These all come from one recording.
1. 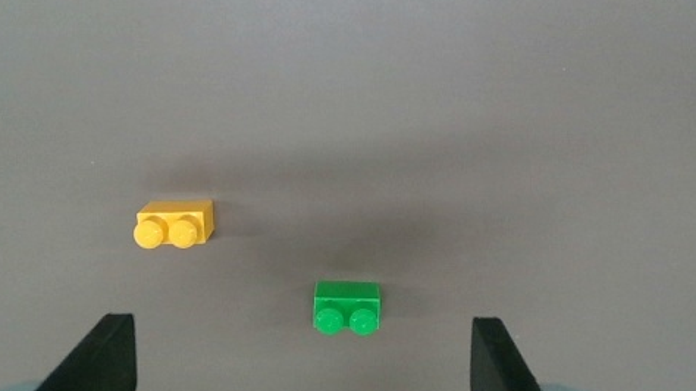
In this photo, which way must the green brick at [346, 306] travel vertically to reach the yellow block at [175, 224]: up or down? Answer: Up
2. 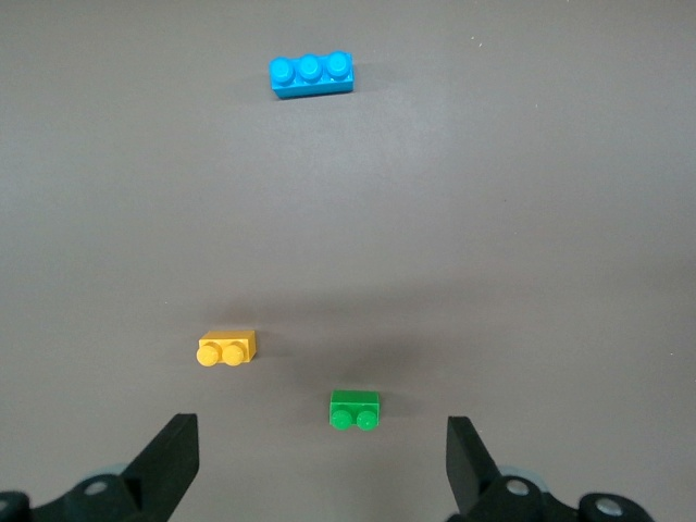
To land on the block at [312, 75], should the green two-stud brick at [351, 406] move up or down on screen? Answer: Up
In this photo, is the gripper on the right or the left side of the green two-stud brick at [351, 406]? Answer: Left
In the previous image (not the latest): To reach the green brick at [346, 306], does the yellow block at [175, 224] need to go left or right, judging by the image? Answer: Right
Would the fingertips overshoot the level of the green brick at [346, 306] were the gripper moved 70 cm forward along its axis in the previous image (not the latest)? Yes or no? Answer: Yes
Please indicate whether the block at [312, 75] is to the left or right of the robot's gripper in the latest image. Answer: Left
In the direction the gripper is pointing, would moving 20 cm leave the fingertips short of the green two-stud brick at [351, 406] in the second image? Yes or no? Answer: Yes
